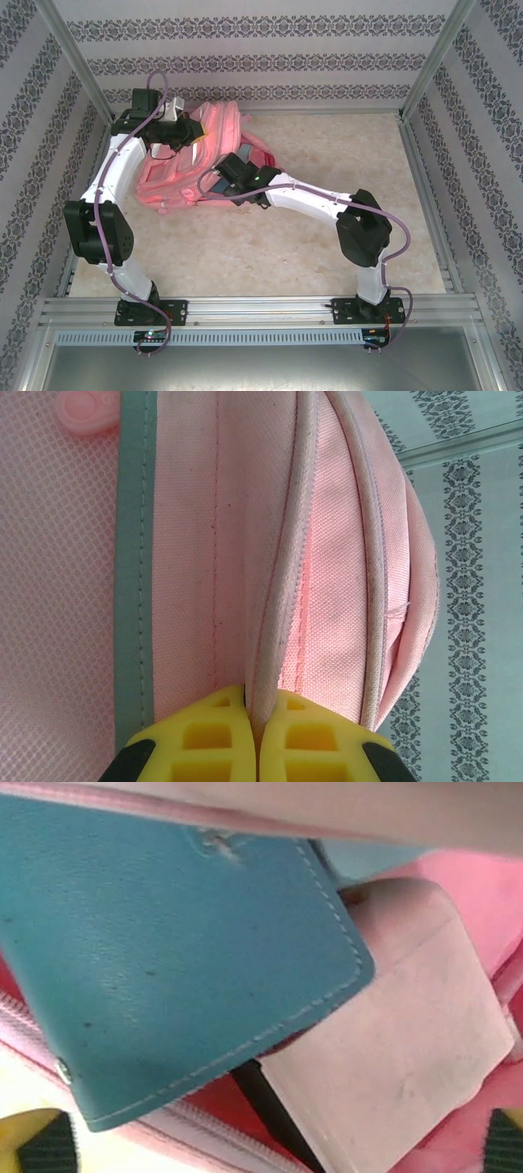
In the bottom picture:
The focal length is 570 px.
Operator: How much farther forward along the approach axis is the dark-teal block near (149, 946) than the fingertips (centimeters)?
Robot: Close to 3.8 centimeters.
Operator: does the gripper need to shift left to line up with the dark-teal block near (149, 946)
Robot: yes
